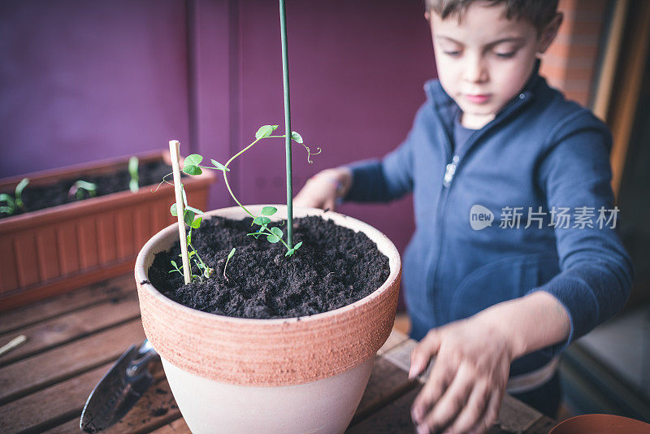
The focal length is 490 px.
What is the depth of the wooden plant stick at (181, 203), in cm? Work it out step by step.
Opposite edges: (173, 139), (189, 283)
True size ≈ 18.4 cm
Apparent size = √((189 − 173)² + (283 − 139)²) = 145 px
Depth = focal length × true size / apparent size = 490 × 18.4 / 145 = 62.2 cm
